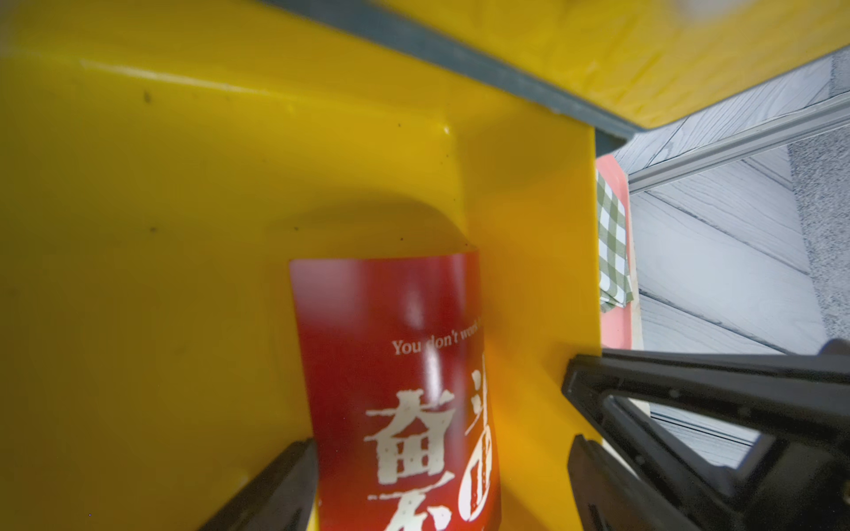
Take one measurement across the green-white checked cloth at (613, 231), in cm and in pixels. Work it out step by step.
True size ≈ 16.3 cm
Edges: (612, 190), (617, 305)
Size in the image = √((617 − 612)² + (305 − 190)²) = 115 px
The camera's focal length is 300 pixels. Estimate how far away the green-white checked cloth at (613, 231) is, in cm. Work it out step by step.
Depth = focal length × true size / size in the image = 300 × 16.3 / 115 = 42.5 cm
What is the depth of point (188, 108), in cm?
7.3
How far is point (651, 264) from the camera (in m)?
0.574
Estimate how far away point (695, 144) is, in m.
0.516
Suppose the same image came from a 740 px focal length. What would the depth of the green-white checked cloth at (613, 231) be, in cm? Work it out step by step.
Depth = focal length × true size / size in the image = 740 × 16.3 / 115 = 104.9 cm
